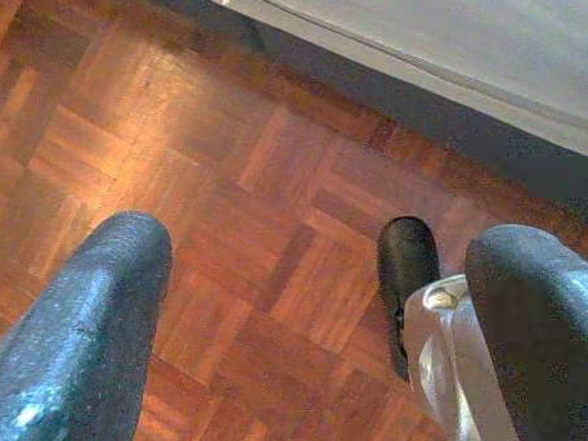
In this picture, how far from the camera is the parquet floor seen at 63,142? 72.1 cm.
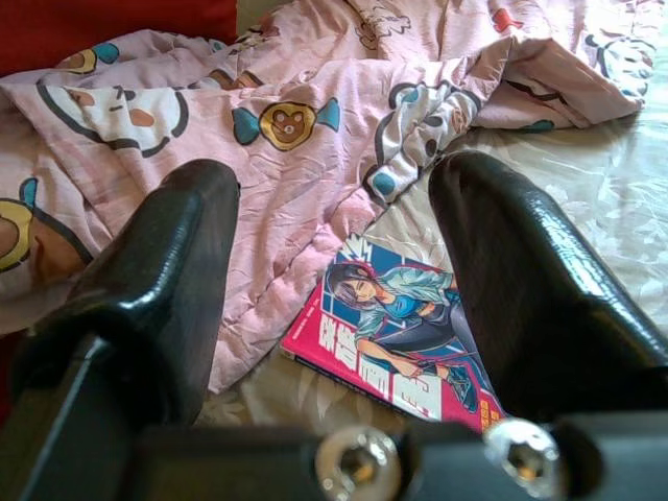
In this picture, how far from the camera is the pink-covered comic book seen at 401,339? 39.6 cm.
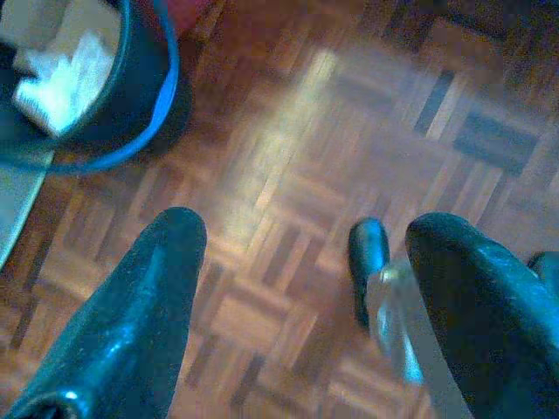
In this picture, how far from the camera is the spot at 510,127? 61.4 cm.
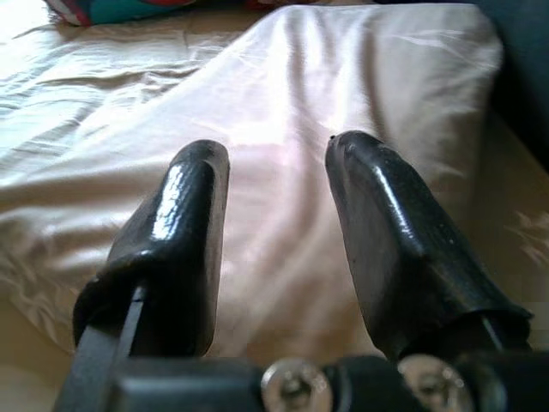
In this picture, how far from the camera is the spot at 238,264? 19.7 cm.
